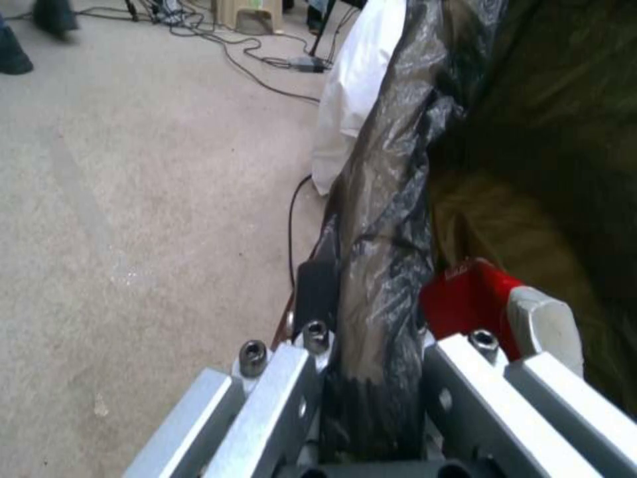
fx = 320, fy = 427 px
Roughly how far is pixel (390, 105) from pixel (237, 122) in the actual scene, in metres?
~0.925 metres
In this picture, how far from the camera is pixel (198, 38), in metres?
~1.350 metres
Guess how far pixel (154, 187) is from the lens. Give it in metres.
~0.728 metres
